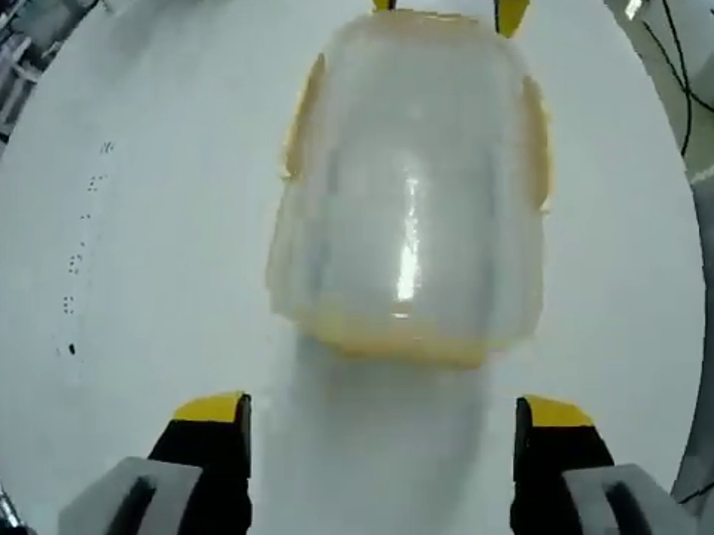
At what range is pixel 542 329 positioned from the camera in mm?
170

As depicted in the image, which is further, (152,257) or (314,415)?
(152,257)

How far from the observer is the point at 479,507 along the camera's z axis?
15.1 cm

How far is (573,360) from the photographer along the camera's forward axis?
163 mm

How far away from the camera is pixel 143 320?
0.645 ft

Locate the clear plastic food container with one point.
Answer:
(412, 183)

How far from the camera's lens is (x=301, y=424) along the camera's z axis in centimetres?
17.4

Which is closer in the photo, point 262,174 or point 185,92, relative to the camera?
point 262,174

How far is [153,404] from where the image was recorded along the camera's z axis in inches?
7.24

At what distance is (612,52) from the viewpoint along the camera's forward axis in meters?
0.199

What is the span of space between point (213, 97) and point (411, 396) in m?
0.280

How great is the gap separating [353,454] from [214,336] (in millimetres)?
114

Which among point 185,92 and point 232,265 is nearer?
point 232,265

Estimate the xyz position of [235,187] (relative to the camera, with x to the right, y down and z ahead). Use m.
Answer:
(-0.087, -0.055, 0.207)

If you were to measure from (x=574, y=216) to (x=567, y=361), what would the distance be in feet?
0.330

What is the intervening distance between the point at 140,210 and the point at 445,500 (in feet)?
1.021

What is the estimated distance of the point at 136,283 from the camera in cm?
20.3

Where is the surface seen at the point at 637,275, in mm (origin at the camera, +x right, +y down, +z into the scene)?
(208, 9, 165)

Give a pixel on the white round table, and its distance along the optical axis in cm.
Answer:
(136,257), 20.7 cm
